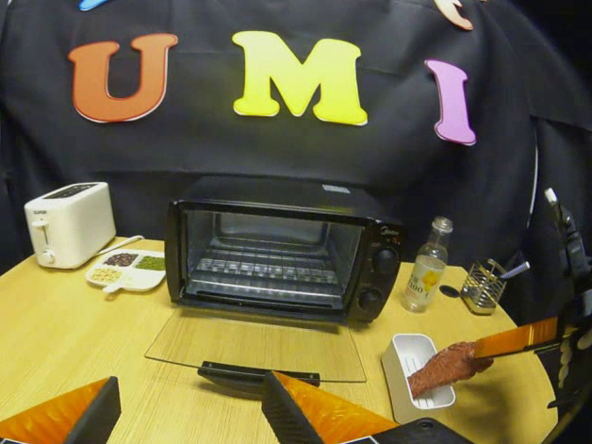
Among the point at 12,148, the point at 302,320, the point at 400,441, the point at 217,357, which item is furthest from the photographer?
the point at 12,148

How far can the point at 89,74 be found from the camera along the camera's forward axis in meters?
0.58

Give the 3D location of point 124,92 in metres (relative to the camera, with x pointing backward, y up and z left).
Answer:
(-0.624, 0.400, 0.400)

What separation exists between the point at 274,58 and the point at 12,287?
2.791 ft

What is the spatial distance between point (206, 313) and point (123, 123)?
585mm

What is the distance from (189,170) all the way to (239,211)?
1.278 feet

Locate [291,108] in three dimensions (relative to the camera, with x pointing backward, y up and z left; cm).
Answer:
(-71.8, 32.1, -0.9)

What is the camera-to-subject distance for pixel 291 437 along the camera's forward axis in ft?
0.30

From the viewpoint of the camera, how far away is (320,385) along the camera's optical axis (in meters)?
0.33

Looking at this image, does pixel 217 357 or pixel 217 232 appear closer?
pixel 217 357

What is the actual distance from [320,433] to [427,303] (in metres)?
0.49

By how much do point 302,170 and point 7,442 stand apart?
29.70 inches

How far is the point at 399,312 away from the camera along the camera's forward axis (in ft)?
1.70

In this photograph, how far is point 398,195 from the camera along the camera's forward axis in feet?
2.61

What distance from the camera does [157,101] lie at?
2.137 ft

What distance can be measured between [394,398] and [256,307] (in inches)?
10.07

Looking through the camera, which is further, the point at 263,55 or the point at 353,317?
the point at 263,55

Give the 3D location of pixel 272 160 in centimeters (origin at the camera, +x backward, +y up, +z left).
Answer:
(-73.1, 17.1, 5.0)

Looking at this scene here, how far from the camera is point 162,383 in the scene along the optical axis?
282 mm

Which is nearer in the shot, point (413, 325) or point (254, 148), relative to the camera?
point (413, 325)

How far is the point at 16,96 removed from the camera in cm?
50.3

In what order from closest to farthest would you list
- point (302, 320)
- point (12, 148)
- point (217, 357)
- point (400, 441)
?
1. point (400, 441)
2. point (217, 357)
3. point (302, 320)
4. point (12, 148)

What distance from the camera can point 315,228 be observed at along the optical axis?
0.62 metres
